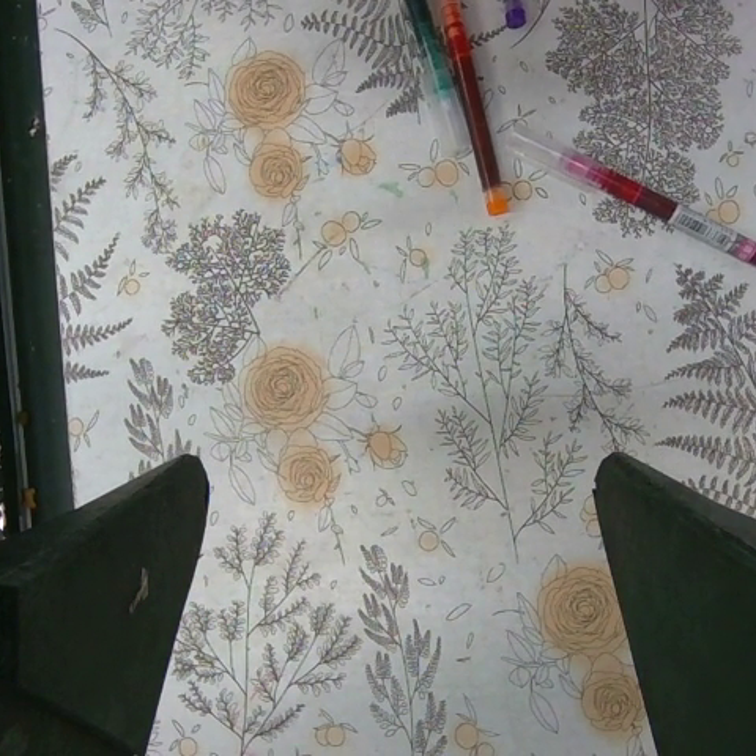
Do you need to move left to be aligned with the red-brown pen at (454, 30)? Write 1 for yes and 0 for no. 0
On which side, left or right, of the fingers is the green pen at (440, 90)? For the green pen at (440, 90), it's right.
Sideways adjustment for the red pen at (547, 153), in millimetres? From here, 67mm to the right.
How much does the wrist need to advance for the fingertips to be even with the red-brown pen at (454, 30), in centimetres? Around 25.4cm to go.
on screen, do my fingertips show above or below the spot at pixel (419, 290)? The fingertips appear below the spot at pixel (419, 290) in the picture.
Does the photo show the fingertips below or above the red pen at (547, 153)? In the photo, the fingertips are below the red pen at (547, 153).
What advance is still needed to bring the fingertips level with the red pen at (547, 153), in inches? 8.0in more.
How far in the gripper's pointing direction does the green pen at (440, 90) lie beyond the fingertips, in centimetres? 23.0cm ahead.
